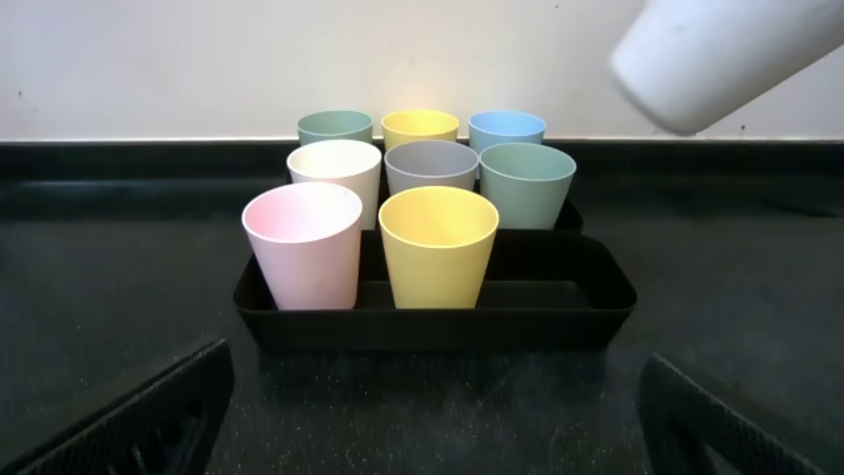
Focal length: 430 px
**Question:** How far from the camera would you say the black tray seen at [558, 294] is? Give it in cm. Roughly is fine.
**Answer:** About 34cm.

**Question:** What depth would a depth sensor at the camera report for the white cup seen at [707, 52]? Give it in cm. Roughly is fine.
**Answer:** About 16cm.

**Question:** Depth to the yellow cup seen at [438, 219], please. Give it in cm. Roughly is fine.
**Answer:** About 30cm.

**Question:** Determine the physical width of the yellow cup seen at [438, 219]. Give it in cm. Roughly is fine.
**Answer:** About 6cm.

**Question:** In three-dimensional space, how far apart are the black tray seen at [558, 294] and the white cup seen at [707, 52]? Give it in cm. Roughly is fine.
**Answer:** About 21cm.

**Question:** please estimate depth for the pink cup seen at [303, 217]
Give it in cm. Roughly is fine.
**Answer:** About 31cm.

